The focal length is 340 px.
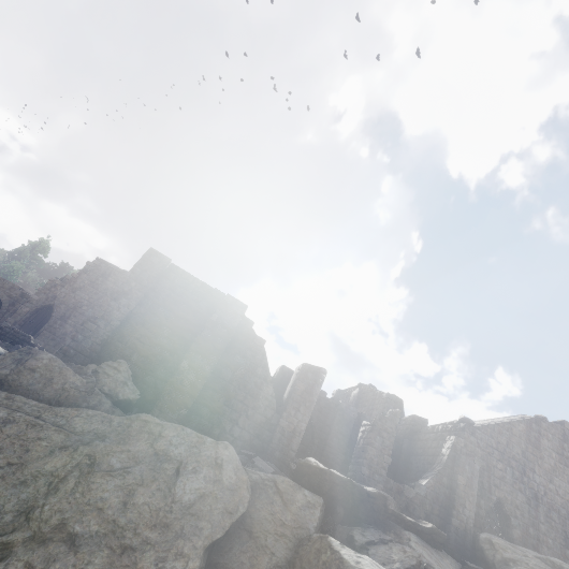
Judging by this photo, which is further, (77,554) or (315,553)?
(315,553)

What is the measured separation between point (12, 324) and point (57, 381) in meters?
22.1

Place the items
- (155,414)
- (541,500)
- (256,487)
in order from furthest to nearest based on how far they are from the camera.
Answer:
(541,500) → (155,414) → (256,487)

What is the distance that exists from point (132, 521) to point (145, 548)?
73cm

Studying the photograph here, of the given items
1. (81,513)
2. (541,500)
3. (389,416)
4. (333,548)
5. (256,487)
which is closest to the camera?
(81,513)

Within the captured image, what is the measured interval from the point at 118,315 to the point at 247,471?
9.14 metres

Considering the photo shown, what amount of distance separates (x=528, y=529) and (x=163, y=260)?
955 inches

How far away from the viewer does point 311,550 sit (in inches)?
387

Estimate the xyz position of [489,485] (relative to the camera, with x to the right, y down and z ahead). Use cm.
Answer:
(1120, 1103, 1940)

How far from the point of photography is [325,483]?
42.9 ft

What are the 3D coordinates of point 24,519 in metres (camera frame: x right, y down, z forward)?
(-6.25, 5.63, 8.53)

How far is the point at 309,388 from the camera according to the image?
58.2 ft

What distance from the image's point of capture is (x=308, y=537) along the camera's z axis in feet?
34.2

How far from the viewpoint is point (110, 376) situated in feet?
43.6

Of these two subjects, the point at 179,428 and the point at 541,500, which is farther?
the point at 541,500

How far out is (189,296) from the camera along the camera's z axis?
17.7 meters

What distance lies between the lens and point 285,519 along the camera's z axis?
10.9 meters

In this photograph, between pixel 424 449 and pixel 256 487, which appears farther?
pixel 424 449

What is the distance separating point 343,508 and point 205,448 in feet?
20.1

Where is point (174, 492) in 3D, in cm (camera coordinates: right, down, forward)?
(-309, 582, 993)

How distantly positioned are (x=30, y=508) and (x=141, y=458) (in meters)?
2.64

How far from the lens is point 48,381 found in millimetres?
12304

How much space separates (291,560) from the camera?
32.8 ft
